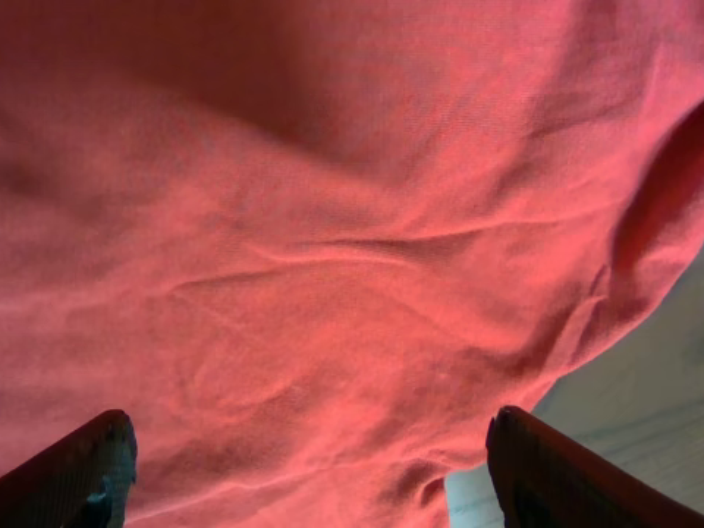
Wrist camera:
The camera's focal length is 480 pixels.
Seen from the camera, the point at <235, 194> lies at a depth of 0.15 meters.
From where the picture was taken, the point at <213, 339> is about 0.16 meters away.
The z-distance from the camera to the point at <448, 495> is 0.22 meters.
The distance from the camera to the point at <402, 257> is 0.17 meters.
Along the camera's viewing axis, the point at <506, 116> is 0.16 meters out.
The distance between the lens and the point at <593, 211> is 0.19 meters.
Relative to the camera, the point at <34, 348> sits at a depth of 0.14 meters.
